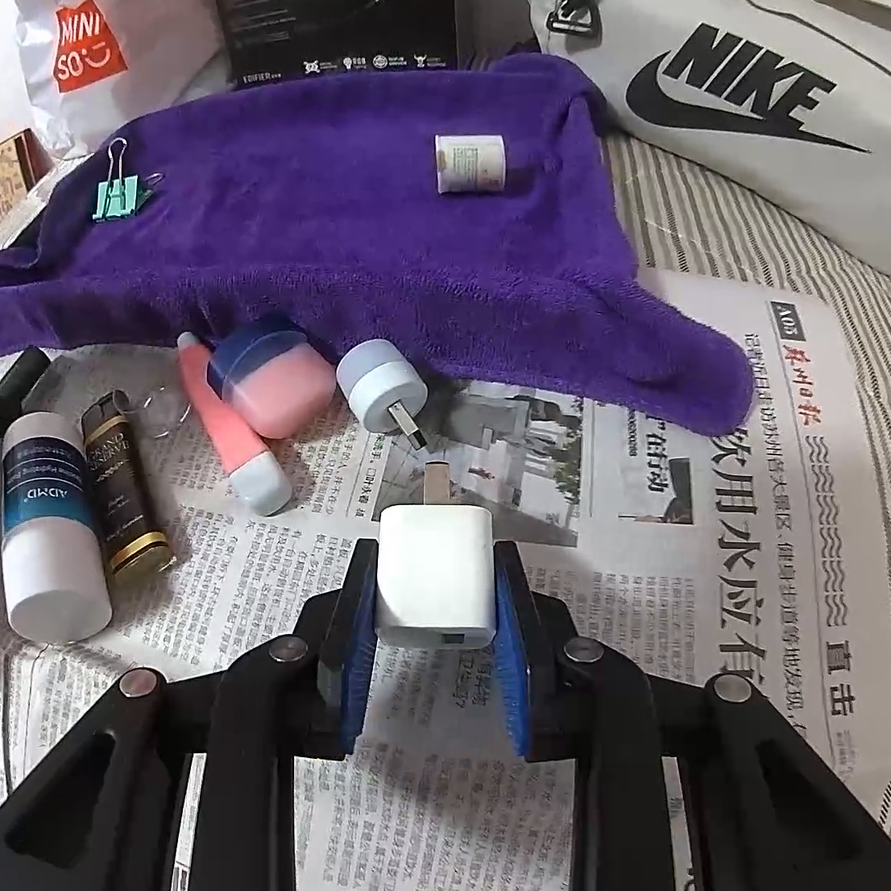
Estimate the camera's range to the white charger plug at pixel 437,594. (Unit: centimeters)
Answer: About 10.1 cm.
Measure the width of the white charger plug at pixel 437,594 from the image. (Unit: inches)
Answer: About 1.0 in.
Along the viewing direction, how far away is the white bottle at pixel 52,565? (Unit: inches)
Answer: About 4.1 in.
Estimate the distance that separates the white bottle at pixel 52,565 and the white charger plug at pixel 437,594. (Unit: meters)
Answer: About 0.108 m.
